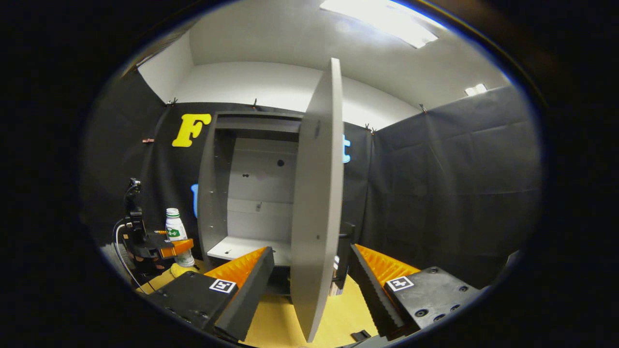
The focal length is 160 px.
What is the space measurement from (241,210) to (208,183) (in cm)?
24.9

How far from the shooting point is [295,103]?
118.6 centimetres

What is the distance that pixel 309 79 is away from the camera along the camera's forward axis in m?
1.293

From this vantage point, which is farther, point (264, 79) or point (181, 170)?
point (264, 79)

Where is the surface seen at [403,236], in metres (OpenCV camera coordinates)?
(0.521, 0.379, 0.712)

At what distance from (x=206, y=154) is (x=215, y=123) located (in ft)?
0.485

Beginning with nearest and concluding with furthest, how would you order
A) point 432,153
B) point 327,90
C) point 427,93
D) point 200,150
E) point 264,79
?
point 327,90
point 432,153
point 200,150
point 264,79
point 427,93

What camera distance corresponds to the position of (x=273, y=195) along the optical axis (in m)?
0.726

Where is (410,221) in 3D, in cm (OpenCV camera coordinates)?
(54.9, 27.5, 70.2)

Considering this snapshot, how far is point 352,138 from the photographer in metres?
1.152

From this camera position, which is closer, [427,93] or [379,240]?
[379,240]

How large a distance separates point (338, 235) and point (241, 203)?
629 millimetres

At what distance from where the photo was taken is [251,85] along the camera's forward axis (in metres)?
1.085

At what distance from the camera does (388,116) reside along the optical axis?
5.561 feet

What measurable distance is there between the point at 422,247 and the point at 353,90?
1.981 m

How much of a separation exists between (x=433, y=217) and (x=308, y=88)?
1523mm

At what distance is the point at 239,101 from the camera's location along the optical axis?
1.032 meters

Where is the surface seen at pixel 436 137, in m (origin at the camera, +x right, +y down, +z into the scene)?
(0.693, -0.251, 0.621)

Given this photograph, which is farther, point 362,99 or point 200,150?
point 362,99

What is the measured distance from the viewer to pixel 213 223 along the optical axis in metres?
0.493

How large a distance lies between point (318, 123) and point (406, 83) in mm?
2393

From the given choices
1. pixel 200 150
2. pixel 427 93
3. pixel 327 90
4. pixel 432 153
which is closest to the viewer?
pixel 327 90

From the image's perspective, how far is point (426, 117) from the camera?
0.688 meters
